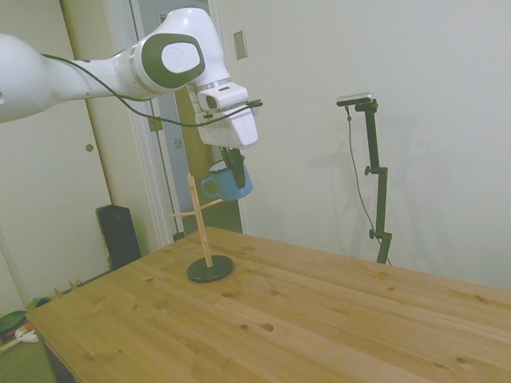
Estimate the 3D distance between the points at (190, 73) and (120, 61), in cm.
13.4
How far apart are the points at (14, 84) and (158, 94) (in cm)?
22.3
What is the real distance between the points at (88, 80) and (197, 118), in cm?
22.4
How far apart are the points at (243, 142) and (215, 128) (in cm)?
9.7
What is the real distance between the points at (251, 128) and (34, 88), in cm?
32.2
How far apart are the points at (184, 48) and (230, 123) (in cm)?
14.1
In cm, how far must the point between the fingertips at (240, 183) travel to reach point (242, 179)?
1.4
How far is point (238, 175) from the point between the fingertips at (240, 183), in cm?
2.5
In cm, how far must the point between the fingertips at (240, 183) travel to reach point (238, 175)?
2.6
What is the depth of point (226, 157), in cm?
66.7
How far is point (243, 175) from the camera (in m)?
0.679
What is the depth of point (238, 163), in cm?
66.1
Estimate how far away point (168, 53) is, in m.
0.499
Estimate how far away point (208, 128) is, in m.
0.662
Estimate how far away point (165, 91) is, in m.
0.536
